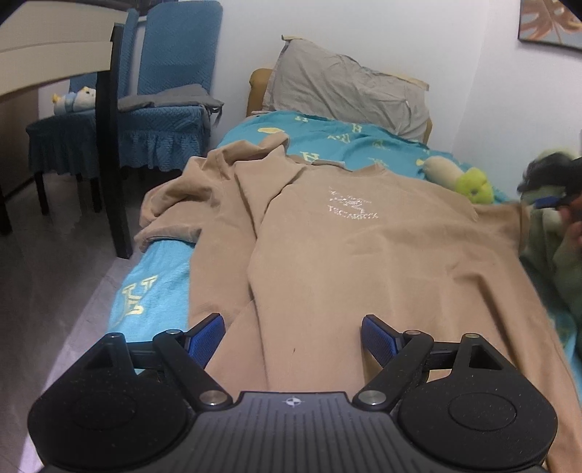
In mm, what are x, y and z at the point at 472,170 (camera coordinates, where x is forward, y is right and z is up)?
(494, 404, 187)

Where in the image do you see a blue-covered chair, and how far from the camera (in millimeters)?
(164, 109), 702 millimeters

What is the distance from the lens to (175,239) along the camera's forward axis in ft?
0.806

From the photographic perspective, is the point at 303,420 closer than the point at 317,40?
Yes

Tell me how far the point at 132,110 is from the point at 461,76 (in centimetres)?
147.8

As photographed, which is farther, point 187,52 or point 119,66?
point 187,52

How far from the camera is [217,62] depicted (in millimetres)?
950

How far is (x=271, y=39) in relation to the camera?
2.934 ft

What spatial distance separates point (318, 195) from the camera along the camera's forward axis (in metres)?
0.305

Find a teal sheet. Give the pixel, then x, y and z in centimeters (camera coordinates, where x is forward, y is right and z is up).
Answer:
(153, 287), at (18.0, -10.3, -2.5)

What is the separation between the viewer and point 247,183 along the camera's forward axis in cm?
28.0

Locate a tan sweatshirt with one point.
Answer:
(364, 262)

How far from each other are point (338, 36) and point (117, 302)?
1256 mm

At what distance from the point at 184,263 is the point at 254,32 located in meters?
1.179

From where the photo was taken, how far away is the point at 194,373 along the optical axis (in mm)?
70

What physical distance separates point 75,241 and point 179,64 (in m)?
0.848

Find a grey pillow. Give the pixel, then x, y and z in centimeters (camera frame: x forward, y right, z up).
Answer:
(346, 87), at (85.6, 19.4, 61.5)

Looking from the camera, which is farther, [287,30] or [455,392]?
[287,30]

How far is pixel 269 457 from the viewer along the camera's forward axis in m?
0.041

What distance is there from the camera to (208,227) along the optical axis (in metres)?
0.230

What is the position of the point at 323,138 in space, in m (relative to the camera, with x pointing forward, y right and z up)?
(0.626, 0.073, 0.285)
